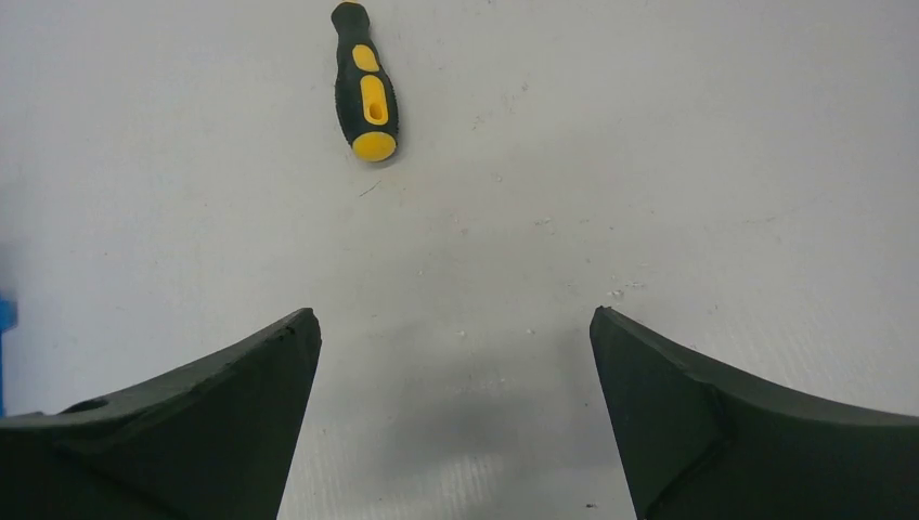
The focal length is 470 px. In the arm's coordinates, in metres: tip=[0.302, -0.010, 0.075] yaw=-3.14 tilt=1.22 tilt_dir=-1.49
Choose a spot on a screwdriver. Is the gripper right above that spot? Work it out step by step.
Screwdriver: at (365, 96)
Where the gripper would land: (486, 349)
Offset right in the image ≈ -0.052 m
Offset up in the image ≈ 0.117 m
Image right, in the arm's axes = (cos(yaw), sin(yaw)) = (cos(-3.14), sin(-3.14)) = (-1.000, -0.002)
Image up, in the arm's axes = (-sin(yaw), cos(yaw)) = (0.002, -1.000)
Move = offset right * image right + offset up * image up = -0.052 * (-1.000, -0.002) + 0.117 * (0.002, -1.000) = (0.052, -0.117) m
Target = tip + move = (0.302, -0.010) + (0.052, -0.117) = (0.354, -0.127) m
Distance to move = sqrt(0.052^2 + (-0.117)^2) = 0.128 m
Lined up (within 0.02 m)? 0.128 >= 0.02, so no
